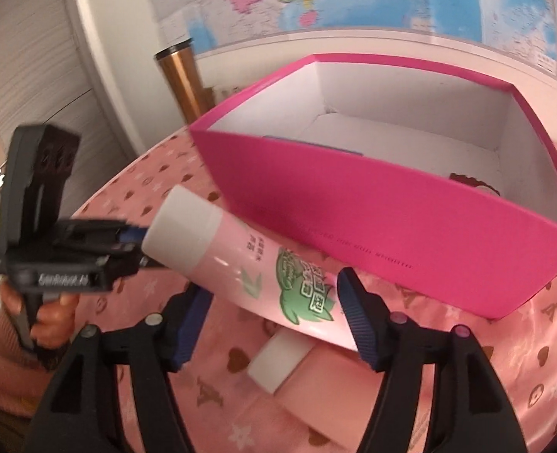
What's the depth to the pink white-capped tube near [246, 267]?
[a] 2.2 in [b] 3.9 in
[b]

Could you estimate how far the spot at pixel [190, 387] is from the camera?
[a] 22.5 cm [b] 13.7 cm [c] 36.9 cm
[b]

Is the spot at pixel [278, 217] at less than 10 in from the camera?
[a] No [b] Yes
[b]

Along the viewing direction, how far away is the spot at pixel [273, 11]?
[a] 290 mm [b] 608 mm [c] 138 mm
[a]

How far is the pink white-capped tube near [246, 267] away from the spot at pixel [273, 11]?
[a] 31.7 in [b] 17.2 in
[b]

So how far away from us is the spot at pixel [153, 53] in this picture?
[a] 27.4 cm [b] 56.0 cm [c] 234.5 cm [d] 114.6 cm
[b]

